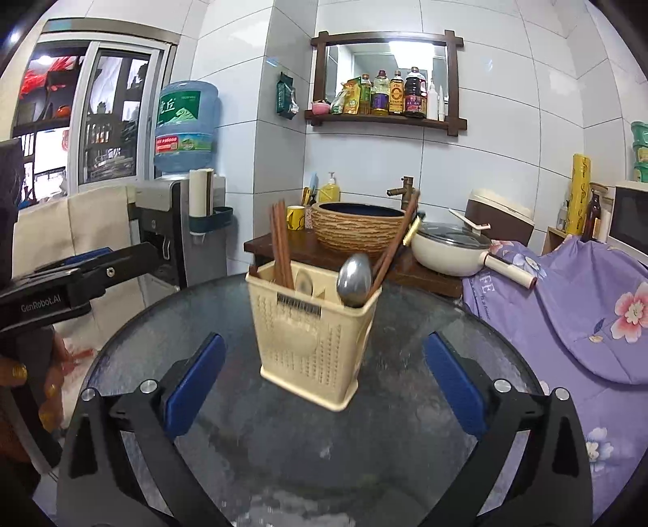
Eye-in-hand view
(1) Compute the depth difference, the spot at column 429, row 408 minus the spot at column 463, row 447.
Solution: Roughly 2.8 inches
(2) distance from camera to the spot at column 244, row 270?
Solution: Roughly 41.6 inches
(3) What depth does the camera see the spot at column 456, row 178 at?
Solution: Roughly 37.6 inches
(4) How much farther into the scene does the spot at column 138, row 344 lie than the spot at column 306, row 435?
Solution: Roughly 3.7 inches
(5) What depth does the camera see the spot at column 239, row 68 at?
Solution: Roughly 30.4 inches
(6) how far away is the spot at column 429, row 408 from the spot at column 463, row 447
Solution: Roughly 3.1 inches
